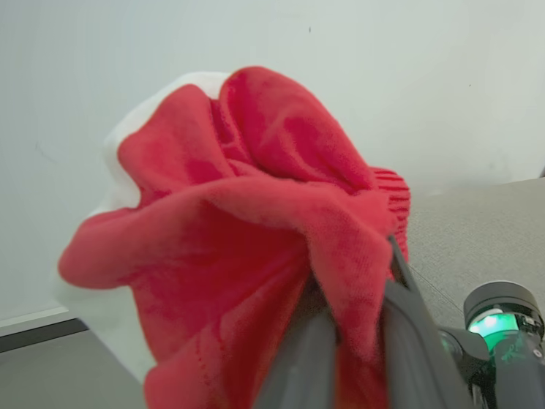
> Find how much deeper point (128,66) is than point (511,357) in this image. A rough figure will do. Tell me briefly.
Estimated 17 inches.
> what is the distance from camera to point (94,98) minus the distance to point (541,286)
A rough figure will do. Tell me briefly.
About 4 inches further away.
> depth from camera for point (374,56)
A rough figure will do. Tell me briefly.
Roughly 29 inches.
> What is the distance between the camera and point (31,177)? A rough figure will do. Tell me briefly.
Roughly 23 inches from the viewpoint.
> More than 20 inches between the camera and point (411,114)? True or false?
true
